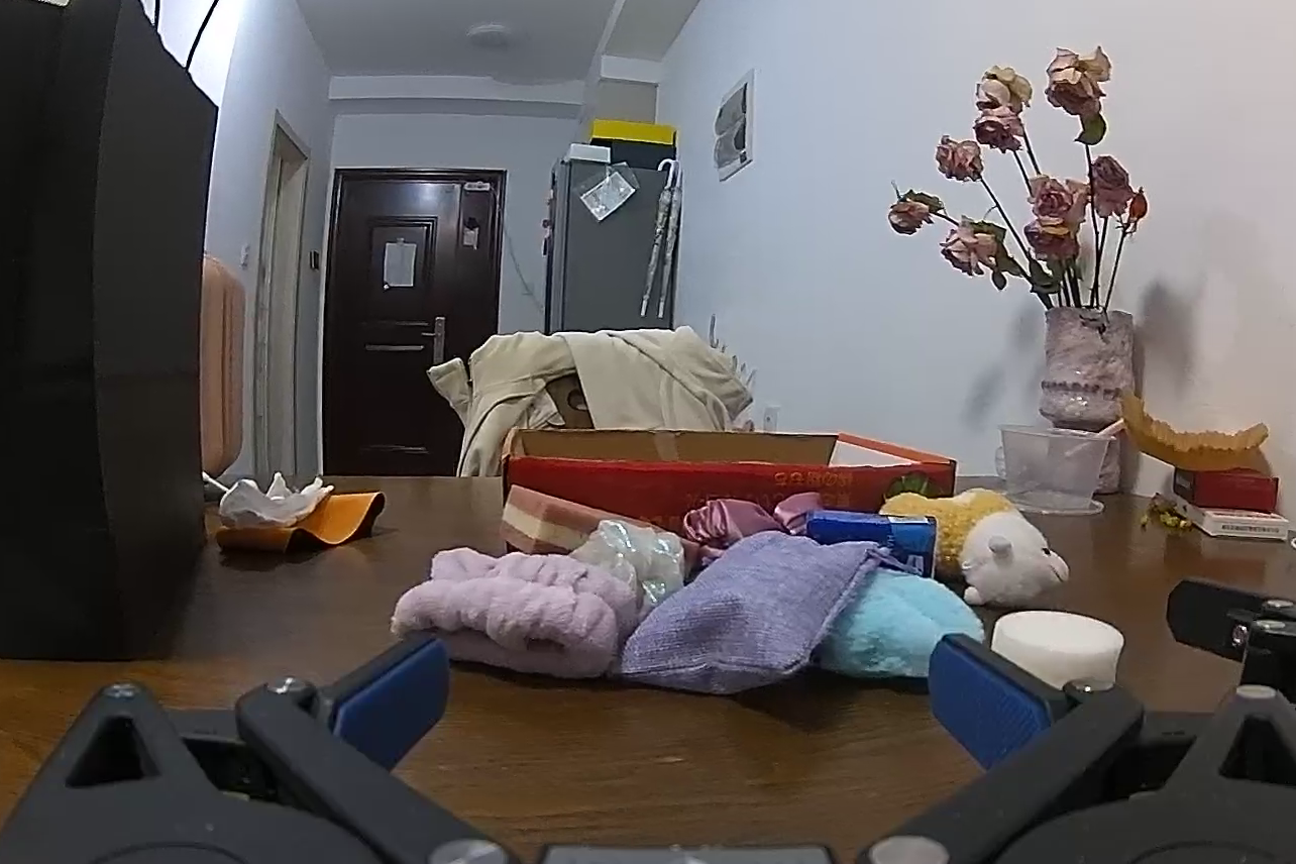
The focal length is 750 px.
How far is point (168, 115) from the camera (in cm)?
32.7
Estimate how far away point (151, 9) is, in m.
2.110
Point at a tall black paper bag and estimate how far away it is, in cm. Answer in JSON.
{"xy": [56, 348], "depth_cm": 23.4}
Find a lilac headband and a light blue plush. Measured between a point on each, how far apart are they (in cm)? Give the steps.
Lilac headband: at (520, 606), depth ≈ 30.0 cm
Light blue plush: at (898, 626), depth ≈ 31.4 cm
Offset across the image ≈ 16.1 cm
Depth offset = 31.4 − 30.0 = 1.4 cm
Total distance = √(offset across the image² + depth offset²) = √(16.1² + 1.4²) = 16.2 cm
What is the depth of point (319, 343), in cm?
452.3
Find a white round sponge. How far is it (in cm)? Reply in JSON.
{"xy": [1060, 646], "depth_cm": 27.8}
